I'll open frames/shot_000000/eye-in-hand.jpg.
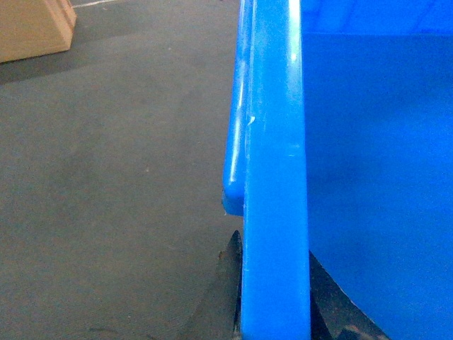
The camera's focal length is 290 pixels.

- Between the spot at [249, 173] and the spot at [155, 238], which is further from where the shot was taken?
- The spot at [155, 238]
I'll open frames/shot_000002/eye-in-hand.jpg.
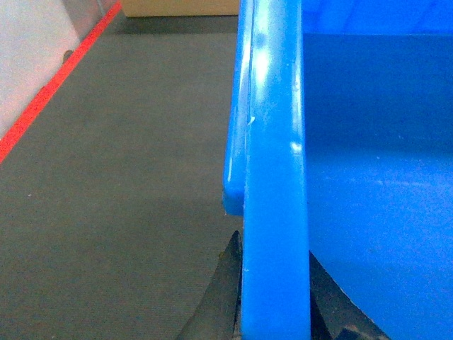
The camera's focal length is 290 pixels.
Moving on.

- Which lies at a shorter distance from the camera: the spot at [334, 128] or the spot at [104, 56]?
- The spot at [334, 128]
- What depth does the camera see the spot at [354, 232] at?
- 22.0 cm
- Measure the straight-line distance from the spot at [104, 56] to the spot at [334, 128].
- 73.4 cm
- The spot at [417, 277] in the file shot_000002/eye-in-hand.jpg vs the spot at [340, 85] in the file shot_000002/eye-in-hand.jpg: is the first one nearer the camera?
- Yes
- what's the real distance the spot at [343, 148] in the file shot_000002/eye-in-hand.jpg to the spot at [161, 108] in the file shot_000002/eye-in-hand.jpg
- 43.9 cm
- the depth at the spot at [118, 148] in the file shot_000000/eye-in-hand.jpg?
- 52.1 cm
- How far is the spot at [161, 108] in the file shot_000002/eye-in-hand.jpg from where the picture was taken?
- 59.8 cm
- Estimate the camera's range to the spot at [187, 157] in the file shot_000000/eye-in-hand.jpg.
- 48.7 cm
